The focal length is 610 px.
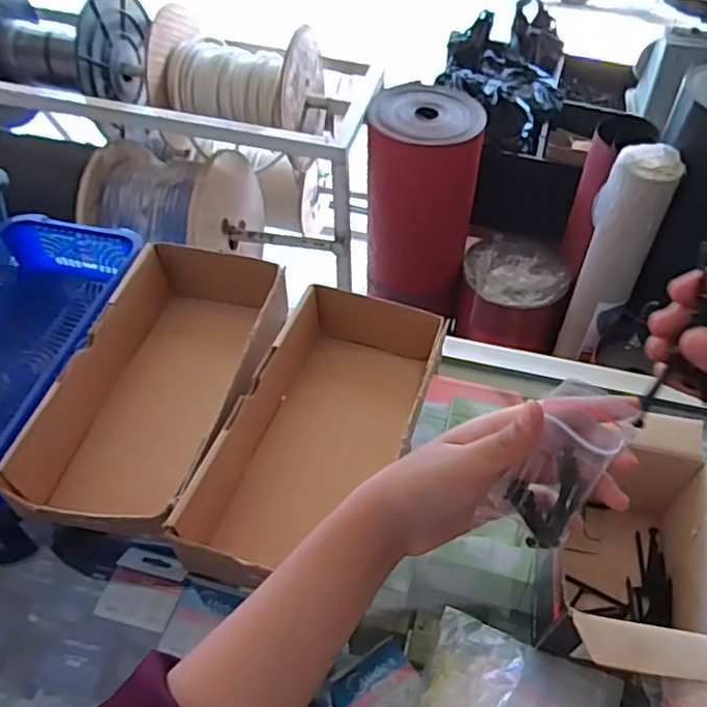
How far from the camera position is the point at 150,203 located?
1296 mm

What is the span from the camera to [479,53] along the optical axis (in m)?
1.761

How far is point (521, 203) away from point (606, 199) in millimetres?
388

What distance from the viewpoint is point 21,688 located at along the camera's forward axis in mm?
537

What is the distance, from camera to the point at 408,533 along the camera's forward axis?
300 mm

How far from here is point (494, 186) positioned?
1.532m

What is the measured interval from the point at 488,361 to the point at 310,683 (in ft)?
1.109

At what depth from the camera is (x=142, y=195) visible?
4.295 feet

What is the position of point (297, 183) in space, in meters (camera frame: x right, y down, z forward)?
(-0.149, -0.494, 1.912)

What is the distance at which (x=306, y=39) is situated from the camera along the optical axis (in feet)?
4.208

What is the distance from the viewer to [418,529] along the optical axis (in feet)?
0.984

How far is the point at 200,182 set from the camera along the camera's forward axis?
1237mm

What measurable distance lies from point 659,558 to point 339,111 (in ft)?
3.853

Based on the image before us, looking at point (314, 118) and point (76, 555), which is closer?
point (76, 555)

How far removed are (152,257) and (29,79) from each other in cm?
112.2

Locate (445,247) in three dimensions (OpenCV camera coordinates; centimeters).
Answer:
(22.4, -24.0, 143.9)

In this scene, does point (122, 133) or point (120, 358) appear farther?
point (122, 133)

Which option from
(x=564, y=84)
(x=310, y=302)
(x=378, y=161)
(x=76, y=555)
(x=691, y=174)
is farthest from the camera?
(x=564, y=84)

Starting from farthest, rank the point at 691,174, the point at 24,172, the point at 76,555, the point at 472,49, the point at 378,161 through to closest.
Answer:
the point at 472,49 > the point at 24,172 > the point at 378,161 > the point at 691,174 > the point at 76,555

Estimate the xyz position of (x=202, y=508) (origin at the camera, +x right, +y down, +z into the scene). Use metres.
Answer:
(-0.095, 0.102, 0.404)

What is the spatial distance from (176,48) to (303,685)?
131.2 cm

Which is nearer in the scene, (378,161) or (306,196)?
(378,161)

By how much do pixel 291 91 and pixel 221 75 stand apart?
16.3 centimetres
